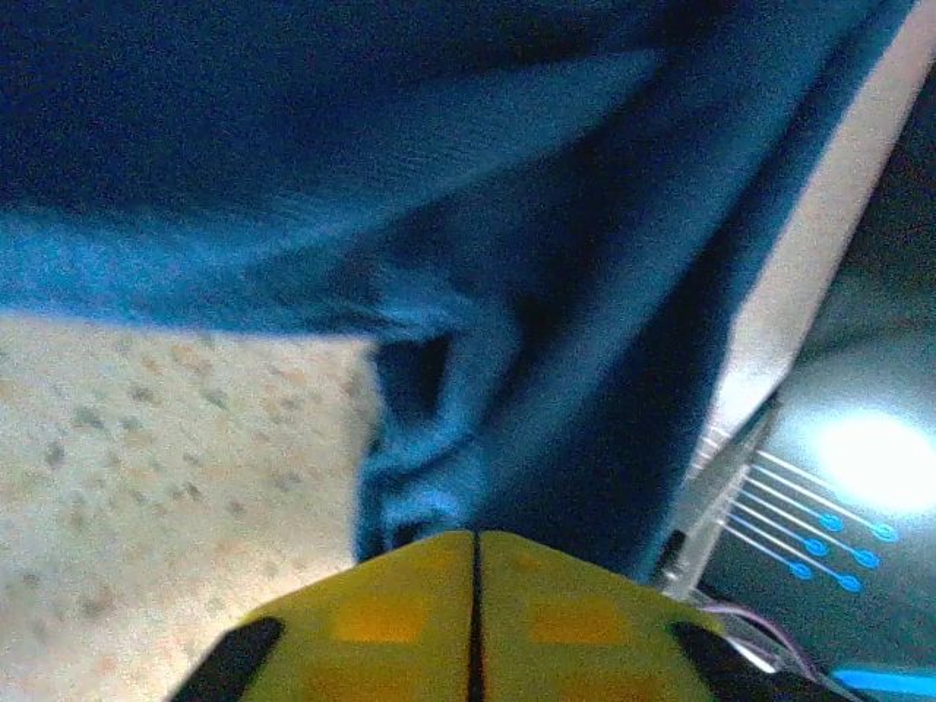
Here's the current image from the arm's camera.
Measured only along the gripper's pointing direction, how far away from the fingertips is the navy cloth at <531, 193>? 0.038 meters
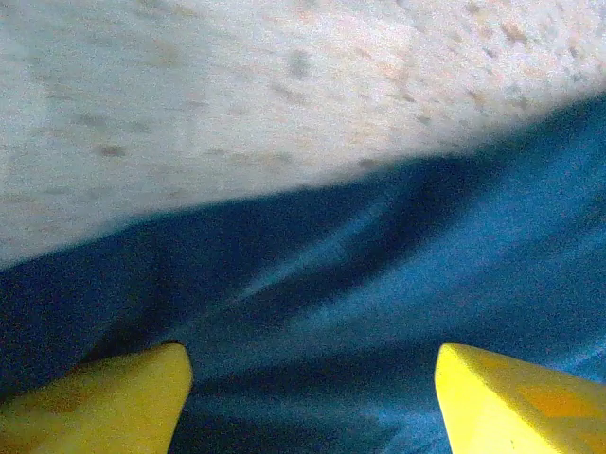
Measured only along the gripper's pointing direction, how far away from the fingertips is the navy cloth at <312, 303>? 0.017 meters
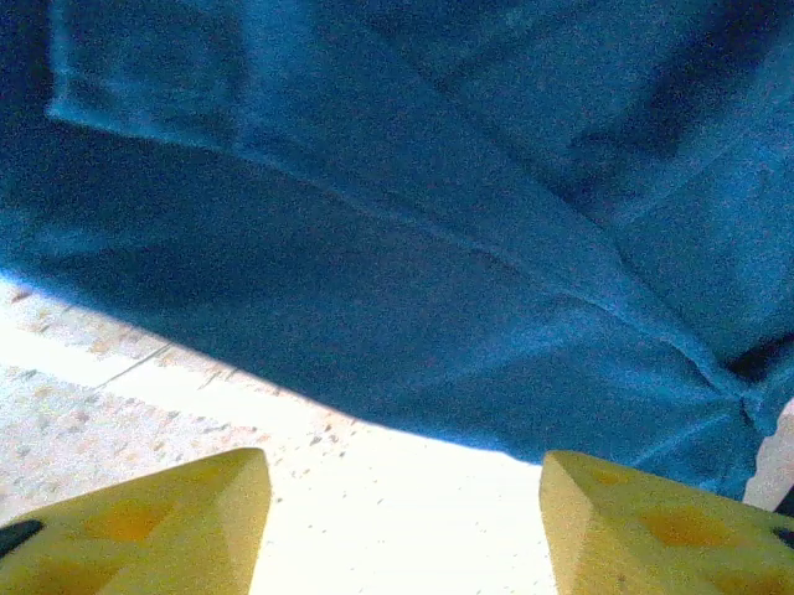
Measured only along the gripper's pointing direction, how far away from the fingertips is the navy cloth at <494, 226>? 0.090 meters
